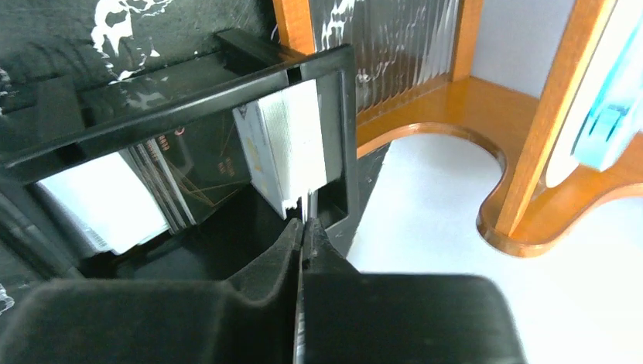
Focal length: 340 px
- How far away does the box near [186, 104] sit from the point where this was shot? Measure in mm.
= 128
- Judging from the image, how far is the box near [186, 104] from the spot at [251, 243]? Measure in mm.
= 111
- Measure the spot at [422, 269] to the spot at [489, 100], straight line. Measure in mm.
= 192
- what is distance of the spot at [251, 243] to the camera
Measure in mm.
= 216
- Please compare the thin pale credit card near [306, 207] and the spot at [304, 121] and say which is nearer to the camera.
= spot at [304, 121]
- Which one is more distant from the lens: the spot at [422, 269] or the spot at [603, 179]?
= spot at [422, 269]
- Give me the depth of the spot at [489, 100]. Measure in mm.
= 286
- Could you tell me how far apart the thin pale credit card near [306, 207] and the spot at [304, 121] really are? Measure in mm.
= 63
